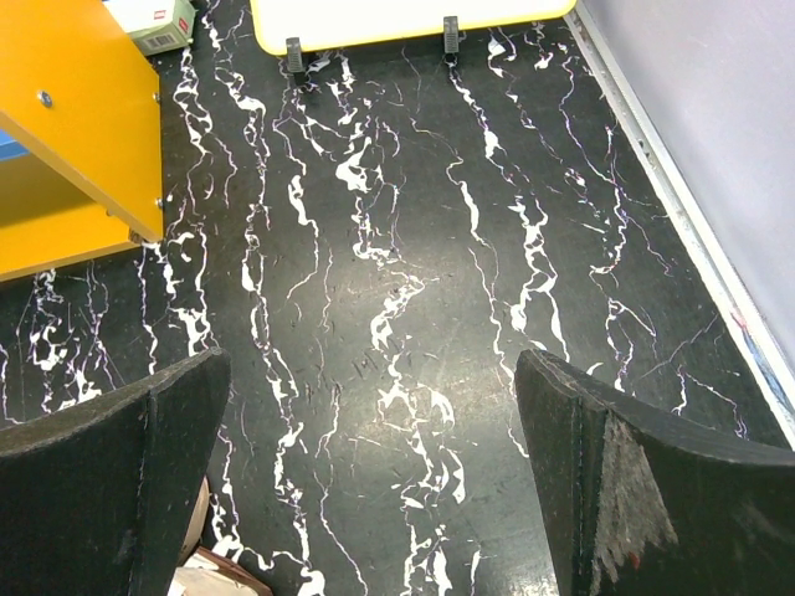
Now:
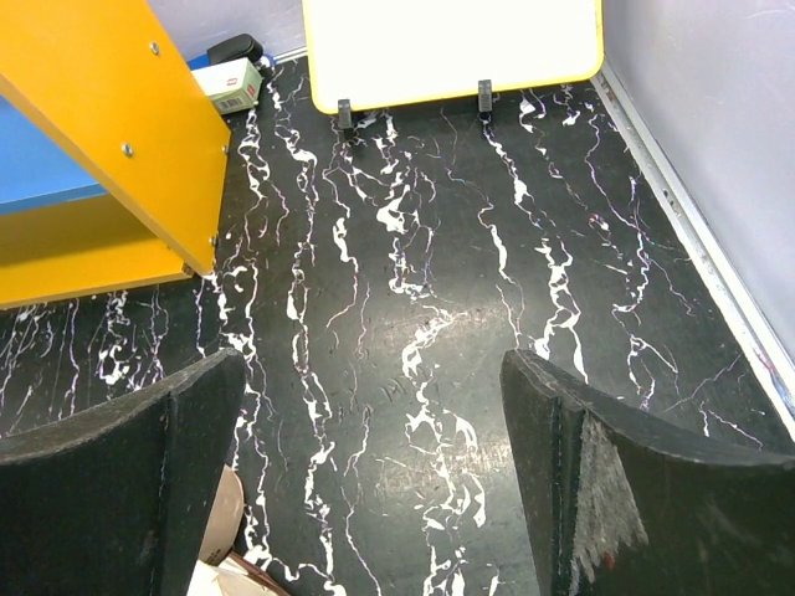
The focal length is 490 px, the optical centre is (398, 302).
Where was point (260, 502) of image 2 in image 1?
[226, 490]
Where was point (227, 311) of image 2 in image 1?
[175, 283]
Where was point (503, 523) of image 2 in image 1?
[483, 498]
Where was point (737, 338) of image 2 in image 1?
[713, 298]
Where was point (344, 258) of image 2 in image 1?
[302, 221]
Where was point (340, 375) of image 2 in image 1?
[305, 351]
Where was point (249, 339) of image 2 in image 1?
[201, 314]
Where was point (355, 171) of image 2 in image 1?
[310, 122]
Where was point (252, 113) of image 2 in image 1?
[187, 53]
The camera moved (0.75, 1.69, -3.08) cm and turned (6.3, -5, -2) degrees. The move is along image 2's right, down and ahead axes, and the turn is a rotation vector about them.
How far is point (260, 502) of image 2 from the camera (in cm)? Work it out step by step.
In image 1: (226, 490)
Lens distortion: small
Without the rotation = (226, 490) rotated by (-6.3, 5, 2) degrees = (258, 543)
Disparity in y = 543 - 502 = 41 px
Pixels from centre = 543 - 302 = 241 px
Depth = (focal length · move down - pixels from centre · move ahead) / disparity = (490 · 1.69 - 241 · (-3.08)) / 41 = (828.1 - (-742.28)) / 41 = 1570.38 / 41 = 38.3 cm
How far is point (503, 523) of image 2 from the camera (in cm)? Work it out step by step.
In image 1: (483, 498)
Lens distortion: small
Without the rotation = (483, 498) rotated by (-6.3, 5, 2) degrees = (525, 572)
Disparity in y = 572 - 523 = 49 px
Pixels from centre = 572 - 302 = 270 px
Depth = (focal length · move down - pixels from centre · move ahead) / disparity = (490 · 1.69 - 270 · (-3.08)) / 49 = (828.1 - (-831.6)) / 49 = 1659.7 / 49 = 33.9 cm
